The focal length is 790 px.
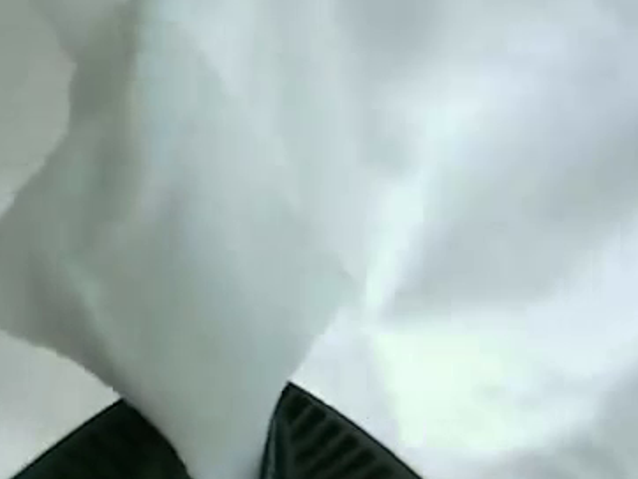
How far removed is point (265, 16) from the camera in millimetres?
136

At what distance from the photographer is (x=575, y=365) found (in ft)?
0.55

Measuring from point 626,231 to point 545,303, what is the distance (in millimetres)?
20

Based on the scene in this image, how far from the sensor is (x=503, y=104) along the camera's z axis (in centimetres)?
15.0

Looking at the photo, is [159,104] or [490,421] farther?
[490,421]

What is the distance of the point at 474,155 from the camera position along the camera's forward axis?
0.500ft

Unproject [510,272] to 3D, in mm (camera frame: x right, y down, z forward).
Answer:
(37, 6, 159)

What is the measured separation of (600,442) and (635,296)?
0.04 m

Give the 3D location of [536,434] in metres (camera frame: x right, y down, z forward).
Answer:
(0.048, 0.043, 0.176)

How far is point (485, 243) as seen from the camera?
15.7 cm

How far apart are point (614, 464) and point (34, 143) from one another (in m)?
0.14

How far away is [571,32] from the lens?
14.6 centimetres

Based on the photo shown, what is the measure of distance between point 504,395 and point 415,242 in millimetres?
42

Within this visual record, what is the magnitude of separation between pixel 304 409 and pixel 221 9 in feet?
0.22

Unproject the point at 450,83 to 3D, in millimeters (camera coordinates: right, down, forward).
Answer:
(24, -28, 148)

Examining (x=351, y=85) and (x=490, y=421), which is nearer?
(x=351, y=85)

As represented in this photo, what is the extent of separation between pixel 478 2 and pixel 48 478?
10.4 cm

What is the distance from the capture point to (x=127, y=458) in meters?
0.10

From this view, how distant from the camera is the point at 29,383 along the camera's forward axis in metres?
0.17

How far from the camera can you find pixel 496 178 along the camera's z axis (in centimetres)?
15.4
